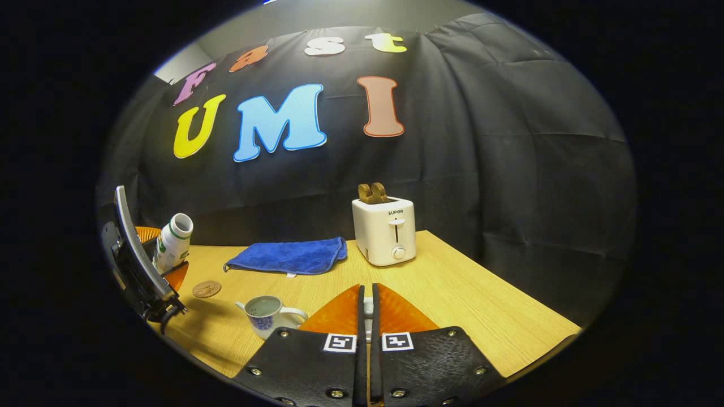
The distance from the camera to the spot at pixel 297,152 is 0.590 m.
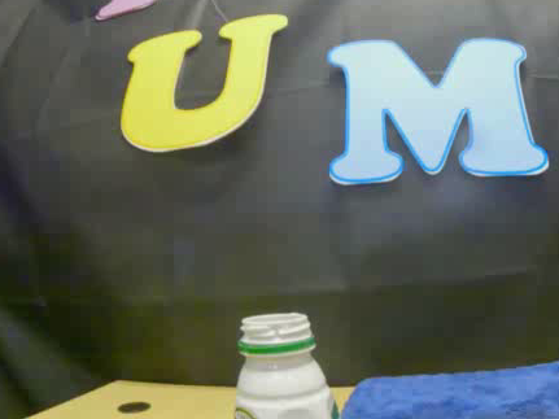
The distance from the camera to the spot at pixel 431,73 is 0.680 m.
